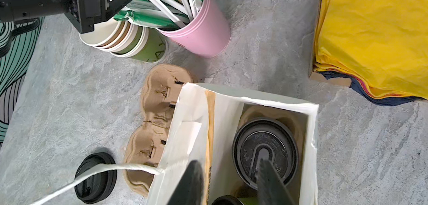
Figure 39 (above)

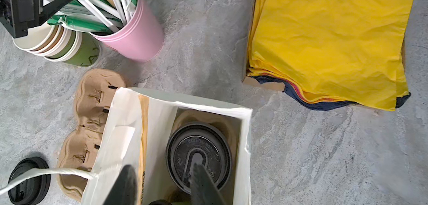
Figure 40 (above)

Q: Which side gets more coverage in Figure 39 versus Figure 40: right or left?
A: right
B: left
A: B
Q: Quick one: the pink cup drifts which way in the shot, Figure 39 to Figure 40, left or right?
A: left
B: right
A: A
